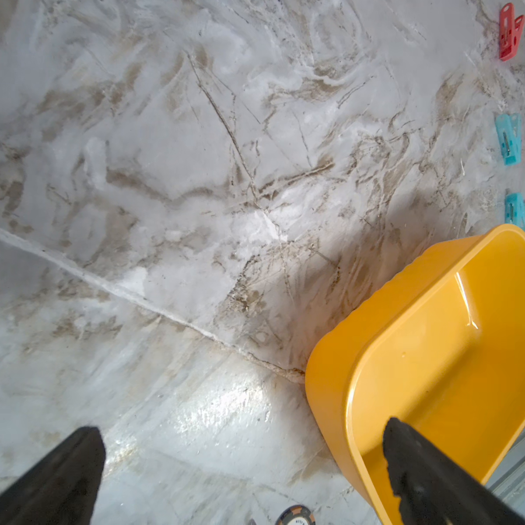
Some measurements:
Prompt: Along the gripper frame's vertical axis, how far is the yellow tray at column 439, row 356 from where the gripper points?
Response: 0.126 metres down

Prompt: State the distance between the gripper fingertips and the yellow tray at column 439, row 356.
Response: 0.300 metres

